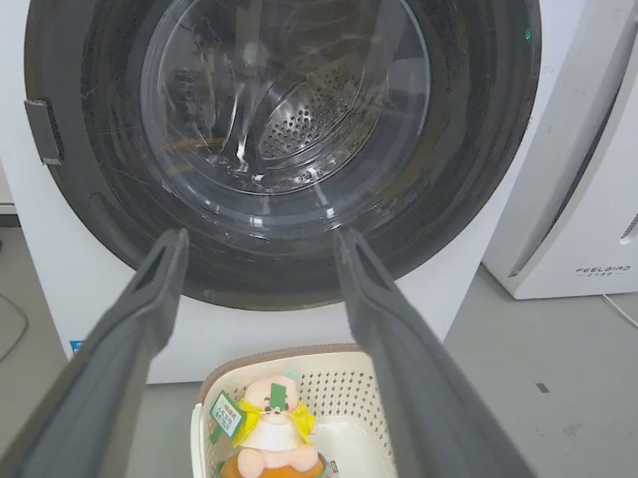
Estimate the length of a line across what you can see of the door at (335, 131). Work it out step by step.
Real size ≈ 48.3 cm
Endpoints: (32, 131), (524, 131)
Apparent size = 524 - 32 = 492 px
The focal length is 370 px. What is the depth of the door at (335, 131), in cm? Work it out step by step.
Depth = focal length × real size / apparent size = 370 × 48.3 / 492 = 36.3 cm
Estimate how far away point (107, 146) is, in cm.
38.1
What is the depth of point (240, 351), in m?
0.579
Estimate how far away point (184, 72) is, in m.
0.390
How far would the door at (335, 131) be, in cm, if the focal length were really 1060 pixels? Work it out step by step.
Depth = focal length × real size / apparent size = 1060 × 48.3 / 492 = 104.1 cm
